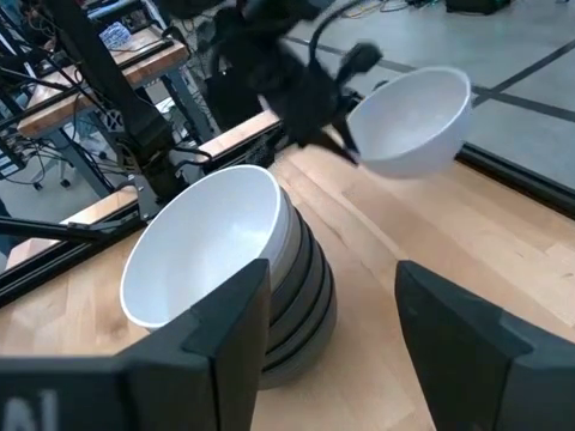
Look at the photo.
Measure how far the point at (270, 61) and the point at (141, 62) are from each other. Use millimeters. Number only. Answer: 1636
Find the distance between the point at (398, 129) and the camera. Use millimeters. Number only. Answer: 470
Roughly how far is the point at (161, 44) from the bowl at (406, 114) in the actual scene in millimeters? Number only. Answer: 1692
